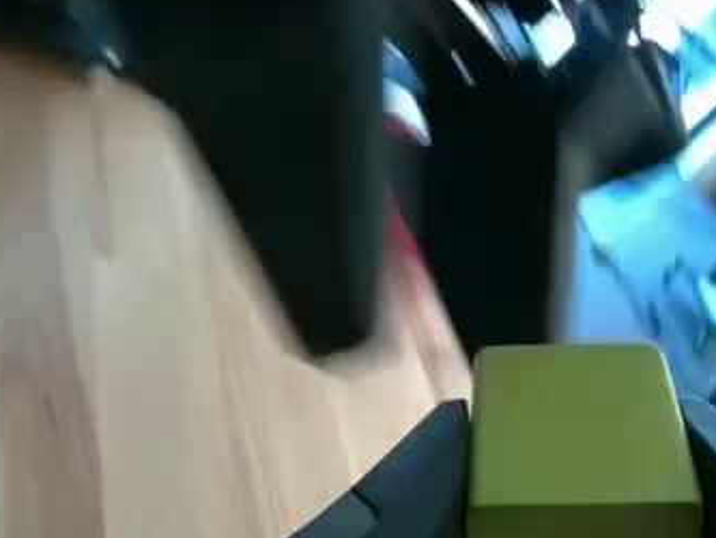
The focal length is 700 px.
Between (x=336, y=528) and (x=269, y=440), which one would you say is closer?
(x=336, y=528)

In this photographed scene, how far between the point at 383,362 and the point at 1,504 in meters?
0.251

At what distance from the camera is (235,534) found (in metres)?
0.347

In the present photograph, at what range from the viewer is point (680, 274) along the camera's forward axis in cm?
389.8

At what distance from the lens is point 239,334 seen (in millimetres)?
439

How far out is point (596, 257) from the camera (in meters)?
3.494

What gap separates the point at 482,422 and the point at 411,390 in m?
0.407

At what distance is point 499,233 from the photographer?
123 millimetres

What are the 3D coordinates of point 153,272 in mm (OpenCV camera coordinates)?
(-115, 3, 437)

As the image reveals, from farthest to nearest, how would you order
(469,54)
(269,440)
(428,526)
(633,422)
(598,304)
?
(598,304)
(269,440)
(469,54)
(633,422)
(428,526)

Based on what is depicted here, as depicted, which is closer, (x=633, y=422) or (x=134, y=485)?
(x=633, y=422)

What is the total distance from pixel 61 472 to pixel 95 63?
0.295 meters

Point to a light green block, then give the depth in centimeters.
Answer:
(581, 480), 8.0 centimeters

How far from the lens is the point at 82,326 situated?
15.17 inches

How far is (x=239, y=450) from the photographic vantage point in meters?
0.382

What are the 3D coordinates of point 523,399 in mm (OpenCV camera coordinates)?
(23, 18, 93)

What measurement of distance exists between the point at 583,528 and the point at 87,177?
1.420 ft

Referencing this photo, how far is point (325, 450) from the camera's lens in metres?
0.412
